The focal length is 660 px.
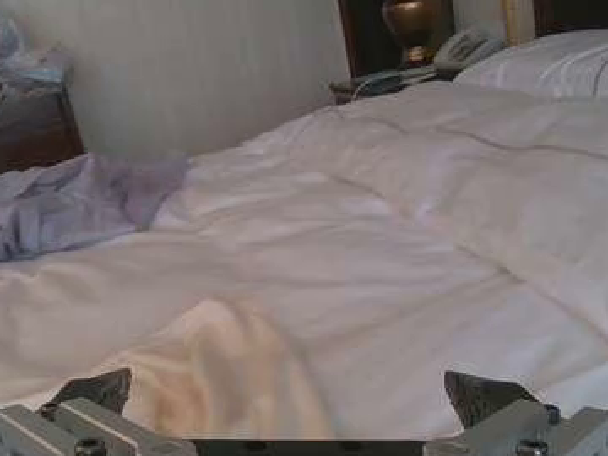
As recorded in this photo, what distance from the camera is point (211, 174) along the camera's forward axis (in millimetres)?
1527

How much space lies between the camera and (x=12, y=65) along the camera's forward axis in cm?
283.8

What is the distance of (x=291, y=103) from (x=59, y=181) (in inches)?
103.15

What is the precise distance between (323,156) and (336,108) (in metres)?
0.356

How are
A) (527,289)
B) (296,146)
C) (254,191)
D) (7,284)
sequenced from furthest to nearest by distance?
(296,146), (254,191), (7,284), (527,289)

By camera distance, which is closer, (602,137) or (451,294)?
(451,294)

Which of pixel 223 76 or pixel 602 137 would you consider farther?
pixel 223 76

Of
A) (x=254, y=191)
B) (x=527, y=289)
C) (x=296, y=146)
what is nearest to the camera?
(x=527, y=289)

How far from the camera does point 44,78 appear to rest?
288.3 cm

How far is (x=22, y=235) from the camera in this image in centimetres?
111.1

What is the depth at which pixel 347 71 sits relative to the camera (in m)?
3.839

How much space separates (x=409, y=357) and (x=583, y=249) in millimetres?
195

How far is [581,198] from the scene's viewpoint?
70.9 centimetres

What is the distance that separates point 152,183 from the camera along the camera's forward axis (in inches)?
55.63

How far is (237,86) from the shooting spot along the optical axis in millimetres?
3668

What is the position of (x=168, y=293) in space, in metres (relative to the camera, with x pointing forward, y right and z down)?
(0.823, -0.171, 0.082)

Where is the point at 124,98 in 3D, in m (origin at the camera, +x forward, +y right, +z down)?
(3.488, -0.962, -0.693)

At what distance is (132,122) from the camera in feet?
11.583

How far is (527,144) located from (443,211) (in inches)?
7.51

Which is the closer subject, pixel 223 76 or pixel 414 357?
pixel 414 357

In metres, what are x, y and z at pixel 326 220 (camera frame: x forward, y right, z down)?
(0.964, 0.032, -0.011)

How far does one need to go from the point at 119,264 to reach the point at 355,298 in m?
0.415

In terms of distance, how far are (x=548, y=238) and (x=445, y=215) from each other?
0.194 m
